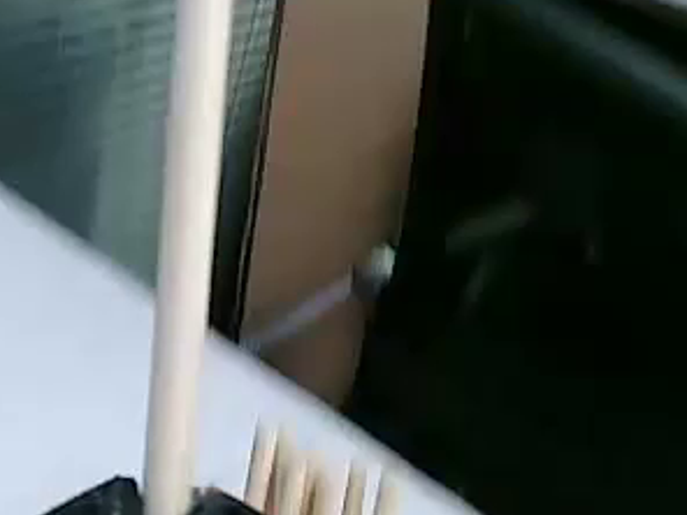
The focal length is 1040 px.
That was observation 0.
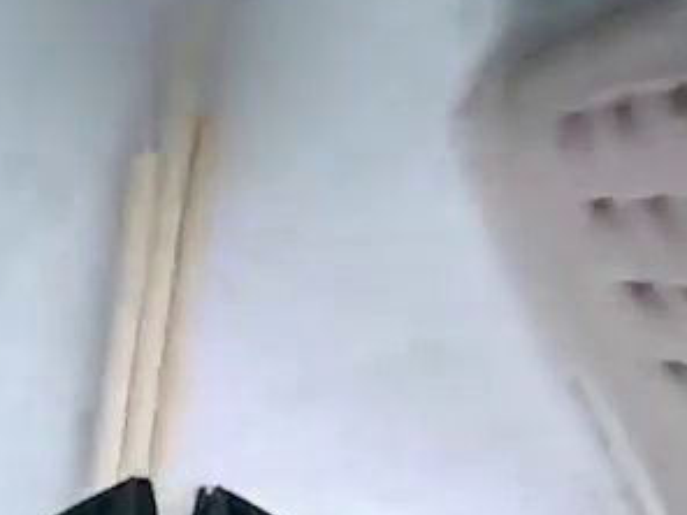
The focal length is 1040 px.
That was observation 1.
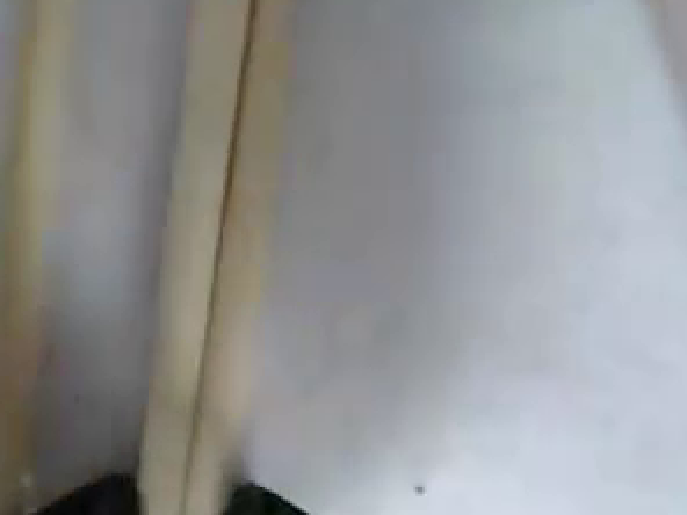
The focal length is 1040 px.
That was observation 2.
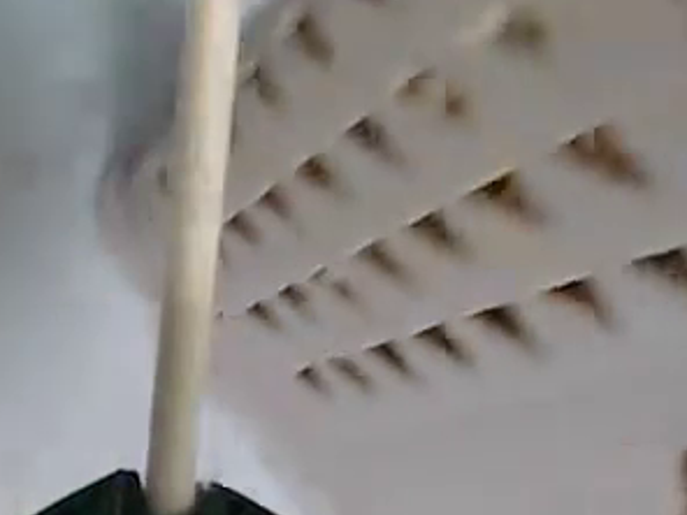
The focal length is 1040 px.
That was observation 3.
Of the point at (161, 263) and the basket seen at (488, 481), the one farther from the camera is the point at (161, 263).
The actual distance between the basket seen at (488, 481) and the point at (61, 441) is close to 8.8 centimeters.
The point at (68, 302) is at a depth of 21.3 centimeters.
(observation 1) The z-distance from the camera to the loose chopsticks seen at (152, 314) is 18.9 centimeters.
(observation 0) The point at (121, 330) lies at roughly 56.2 centimeters from the camera.
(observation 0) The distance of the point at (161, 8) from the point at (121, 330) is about 58.0 centimeters.
